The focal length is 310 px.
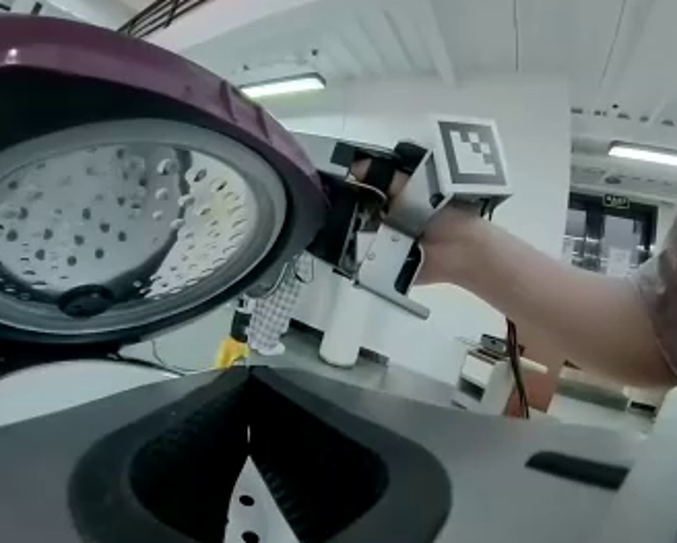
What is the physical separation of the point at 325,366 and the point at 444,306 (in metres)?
1.01

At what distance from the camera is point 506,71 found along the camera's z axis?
2.30 meters

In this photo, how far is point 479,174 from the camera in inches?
8.86

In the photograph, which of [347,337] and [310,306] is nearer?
[347,337]

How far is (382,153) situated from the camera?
0.23 m

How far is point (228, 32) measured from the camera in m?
1.93

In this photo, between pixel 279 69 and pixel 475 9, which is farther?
pixel 279 69

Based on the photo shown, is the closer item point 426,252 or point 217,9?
point 426,252

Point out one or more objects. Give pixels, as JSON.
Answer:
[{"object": "open lid", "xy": [100, 207]}]

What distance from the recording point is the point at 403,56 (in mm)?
2426

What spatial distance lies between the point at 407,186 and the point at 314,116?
3.22 m

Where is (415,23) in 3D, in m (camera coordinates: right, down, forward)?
(0.704, -1.810, 1.984)

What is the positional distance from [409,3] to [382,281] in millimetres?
2073

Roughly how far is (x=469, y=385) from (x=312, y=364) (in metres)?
1.08

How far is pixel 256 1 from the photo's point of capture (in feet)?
5.92

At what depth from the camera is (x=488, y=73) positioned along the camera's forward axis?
2.37 m

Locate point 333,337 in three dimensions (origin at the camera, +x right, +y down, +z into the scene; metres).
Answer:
(-0.032, 0.508, 2.464)

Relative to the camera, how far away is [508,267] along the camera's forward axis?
247 mm
